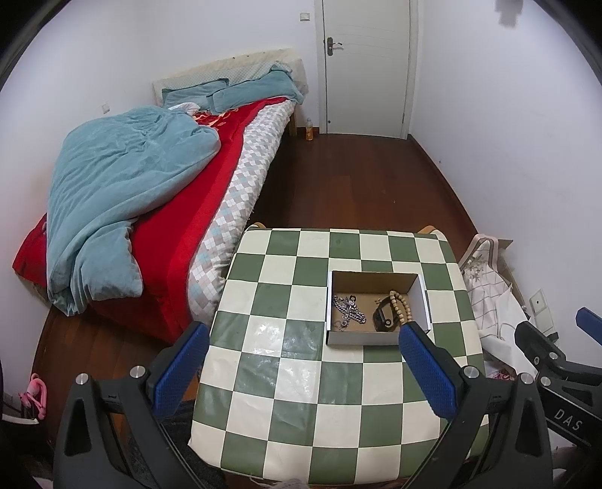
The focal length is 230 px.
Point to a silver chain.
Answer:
(349, 311)

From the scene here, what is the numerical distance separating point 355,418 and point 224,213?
60.6 cm

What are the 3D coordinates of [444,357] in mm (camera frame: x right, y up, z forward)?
(58, -42, 75)

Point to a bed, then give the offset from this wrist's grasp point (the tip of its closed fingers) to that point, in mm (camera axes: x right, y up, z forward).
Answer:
[158,211], offset (-443, 171, 472)

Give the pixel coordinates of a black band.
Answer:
(381,320)

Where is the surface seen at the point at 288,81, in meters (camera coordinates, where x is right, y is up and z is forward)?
(-0.121, 1.474, 1.545)

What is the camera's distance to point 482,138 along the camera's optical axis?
88.6 centimetres

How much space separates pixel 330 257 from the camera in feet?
1.764

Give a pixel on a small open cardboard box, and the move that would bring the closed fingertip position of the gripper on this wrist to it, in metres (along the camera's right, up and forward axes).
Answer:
[376,339], offset (0.127, -0.110, 0.236)

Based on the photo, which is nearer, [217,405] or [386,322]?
[217,405]

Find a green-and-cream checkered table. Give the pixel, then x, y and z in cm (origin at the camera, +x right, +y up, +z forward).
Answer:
(286, 376), at (-2.9, -21.5, 36.8)

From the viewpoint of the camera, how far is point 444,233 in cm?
119.8

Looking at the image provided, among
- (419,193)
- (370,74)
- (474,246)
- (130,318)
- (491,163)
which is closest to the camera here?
(130,318)

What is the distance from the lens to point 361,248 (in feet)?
1.803

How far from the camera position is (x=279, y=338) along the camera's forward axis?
0.416 m

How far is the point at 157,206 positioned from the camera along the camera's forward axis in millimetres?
607

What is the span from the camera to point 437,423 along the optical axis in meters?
0.278

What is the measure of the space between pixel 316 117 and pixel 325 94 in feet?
0.881

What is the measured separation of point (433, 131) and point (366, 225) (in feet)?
3.775

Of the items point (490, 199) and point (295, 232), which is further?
point (490, 199)

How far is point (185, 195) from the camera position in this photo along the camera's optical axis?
2.152 ft

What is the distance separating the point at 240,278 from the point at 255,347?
0.166 m
